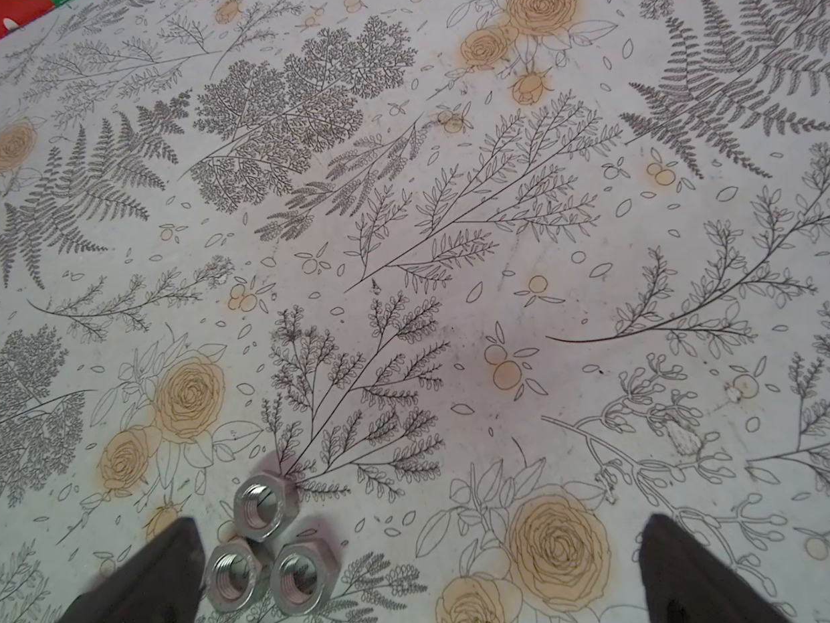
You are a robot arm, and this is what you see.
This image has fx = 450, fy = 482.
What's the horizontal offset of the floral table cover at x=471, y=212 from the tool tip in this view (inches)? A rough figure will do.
1in to the right
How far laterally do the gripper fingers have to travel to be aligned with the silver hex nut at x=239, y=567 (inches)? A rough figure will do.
3in to the left
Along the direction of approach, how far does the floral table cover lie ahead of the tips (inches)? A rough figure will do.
6in
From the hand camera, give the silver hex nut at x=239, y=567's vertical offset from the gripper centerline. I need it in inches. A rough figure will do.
4in down
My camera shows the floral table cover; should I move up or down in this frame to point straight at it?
up
